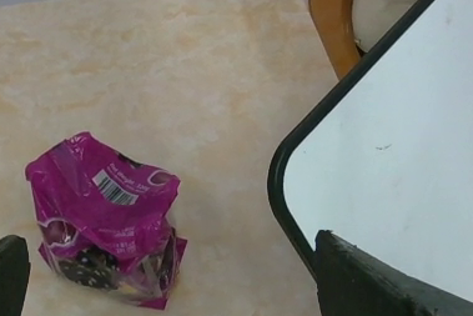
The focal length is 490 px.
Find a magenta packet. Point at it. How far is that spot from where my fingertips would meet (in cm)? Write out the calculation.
Where the fingertips would meet: at (167, 246), depth ≈ 14.9 cm
Magenta packet: at (105, 220), depth ≈ 36.6 cm
Forward = object depth − fingertip depth = 36.6 − 14.9 = 21.7 cm
Right of the fingertips ≈ -4.5 cm
Down from the fingertips ≈ 0.9 cm
Total distance = √(forward² + right² + down²) = √(21.7² + (-4.5)² + 0.9²) = 22.2 cm
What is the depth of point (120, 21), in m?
0.603
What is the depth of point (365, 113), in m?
0.233
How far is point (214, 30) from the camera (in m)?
0.584
